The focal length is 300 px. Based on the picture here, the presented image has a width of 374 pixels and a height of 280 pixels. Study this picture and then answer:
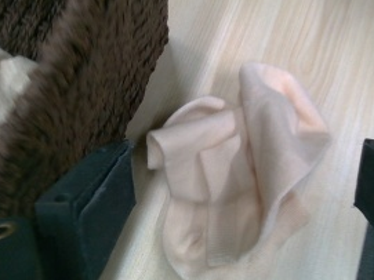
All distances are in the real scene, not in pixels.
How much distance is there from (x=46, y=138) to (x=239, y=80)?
0.482ft

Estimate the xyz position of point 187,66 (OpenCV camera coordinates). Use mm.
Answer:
(1, -51, 211)

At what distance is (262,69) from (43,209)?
174 millimetres

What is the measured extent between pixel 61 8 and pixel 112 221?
0.587ft

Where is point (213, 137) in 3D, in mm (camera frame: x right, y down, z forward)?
(17, -2, 194)

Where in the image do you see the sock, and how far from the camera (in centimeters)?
(235, 185), 19.5 centimeters

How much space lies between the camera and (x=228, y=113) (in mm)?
196

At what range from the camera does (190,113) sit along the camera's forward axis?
0.646 ft

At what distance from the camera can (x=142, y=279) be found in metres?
0.18

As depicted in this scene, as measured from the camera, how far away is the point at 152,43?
0.593 ft

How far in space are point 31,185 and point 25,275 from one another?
0.05m

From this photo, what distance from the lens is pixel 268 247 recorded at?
0.19m

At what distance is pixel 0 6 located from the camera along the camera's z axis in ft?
0.68

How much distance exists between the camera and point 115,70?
0.433 ft

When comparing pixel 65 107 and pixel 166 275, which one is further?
pixel 166 275

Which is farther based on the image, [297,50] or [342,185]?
[297,50]

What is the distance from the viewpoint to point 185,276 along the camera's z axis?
0.18 metres
